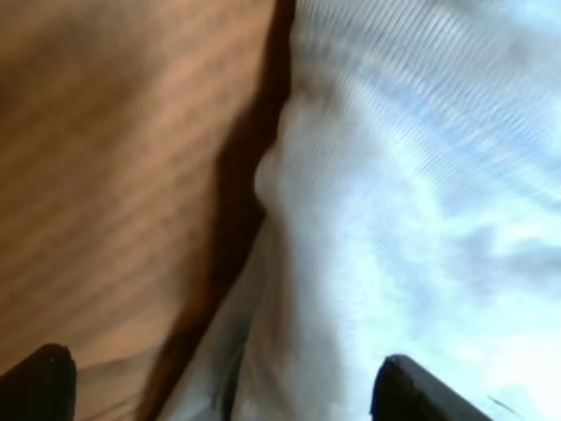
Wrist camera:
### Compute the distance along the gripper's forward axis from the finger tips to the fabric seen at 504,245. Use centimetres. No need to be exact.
6 cm.

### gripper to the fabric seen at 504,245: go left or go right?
I'm going with right.

